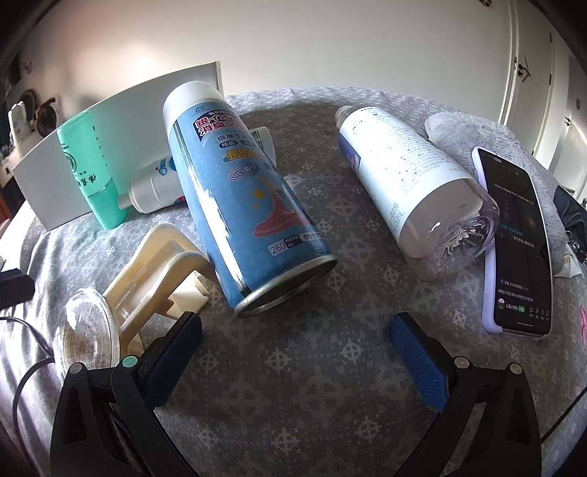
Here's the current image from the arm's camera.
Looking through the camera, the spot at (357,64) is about 0.532 m away.
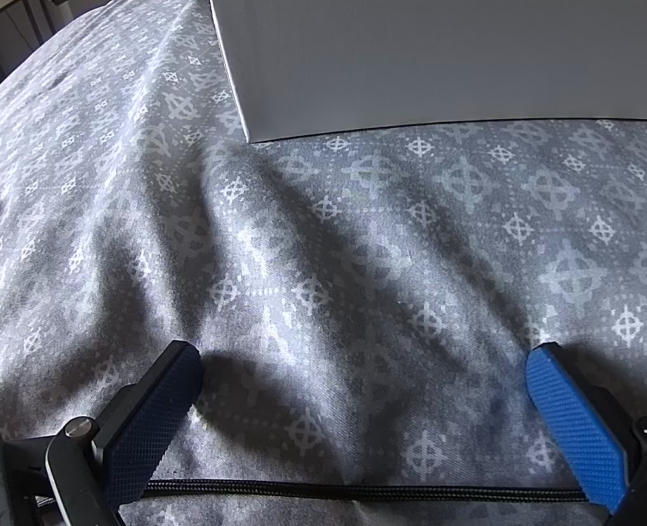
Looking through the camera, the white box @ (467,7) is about 0.109 m away.
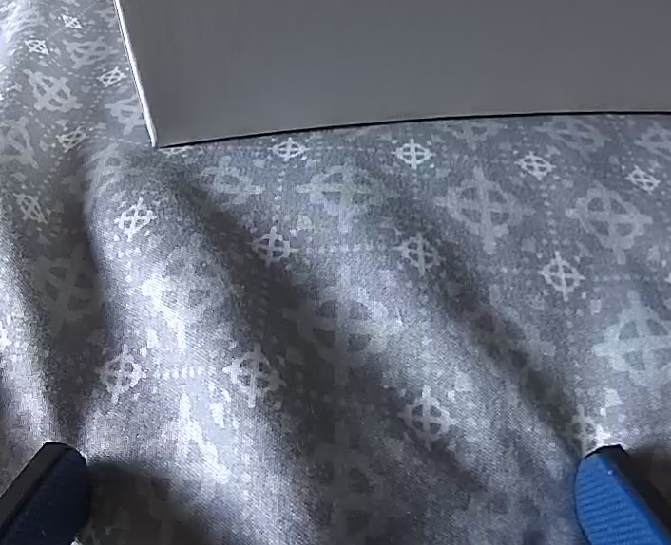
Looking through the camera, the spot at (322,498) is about 0.102 m away.
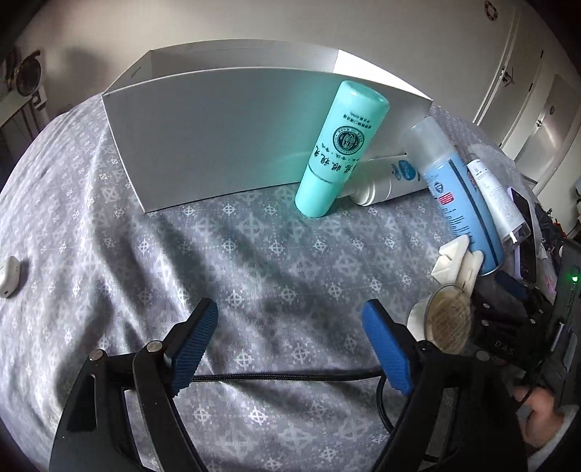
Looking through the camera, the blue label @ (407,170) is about 0.189 m away.
